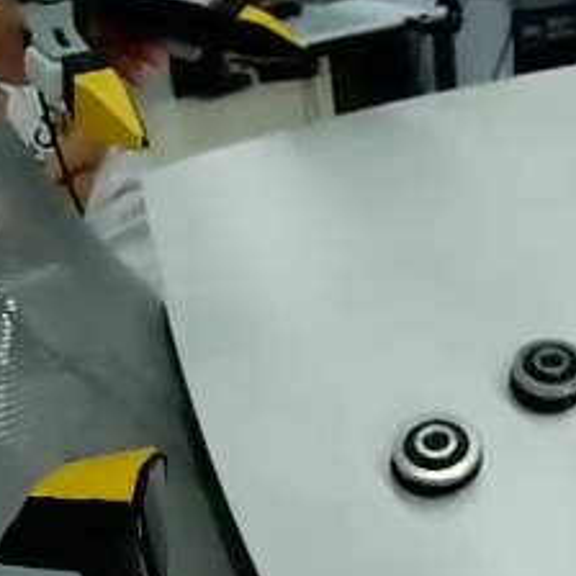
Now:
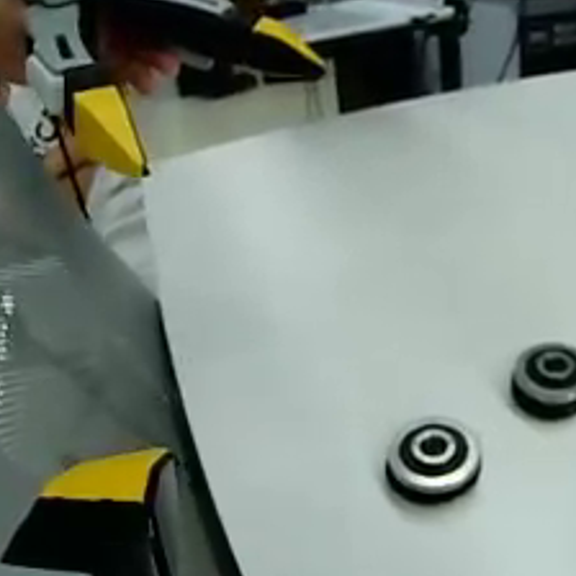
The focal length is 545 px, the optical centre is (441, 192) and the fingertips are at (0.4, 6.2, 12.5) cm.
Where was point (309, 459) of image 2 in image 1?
[313, 455]
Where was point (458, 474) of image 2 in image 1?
[460, 467]
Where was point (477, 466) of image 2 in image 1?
[478, 460]
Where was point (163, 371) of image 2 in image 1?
[171, 373]
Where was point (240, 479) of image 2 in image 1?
[249, 478]
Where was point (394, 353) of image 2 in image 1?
[395, 351]
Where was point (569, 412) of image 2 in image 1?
[565, 406]
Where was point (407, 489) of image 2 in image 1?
[411, 483]
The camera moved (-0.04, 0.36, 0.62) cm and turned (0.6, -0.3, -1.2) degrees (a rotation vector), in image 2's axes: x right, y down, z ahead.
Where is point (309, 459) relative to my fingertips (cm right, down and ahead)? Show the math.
In image 1: (313, 455)
Lens distortion: too large to triangulate
Depth ≈ 23.9 cm
Right of the camera ≈ -6.4 cm
Down from the camera ≈ 13.1 cm
From the fingertips = (right, down, depth) - fingertips = (-6.4, 13.1, 23.9) - (0.4, 6.2, 12.5) = (-6.8, 6.9, 11.4) cm
Would the fingertips close on that exact spot? no
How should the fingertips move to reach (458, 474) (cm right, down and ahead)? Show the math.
In image 1: (460, 467)
Lens distortion: too large to triangulate
Depth ≈ 21.3 cm
Right of the camera ≈ 0.8 cm
Down from the camera ≈ 12.2 cm
From the fingertips = (right, down, depth) - fingertips = (0.8, 12.2, 21.3) - (0.4, 6.2, 12.5) = (0.4, 6.0, 8.8) cm
Would the fingertips close on that exact spot? no
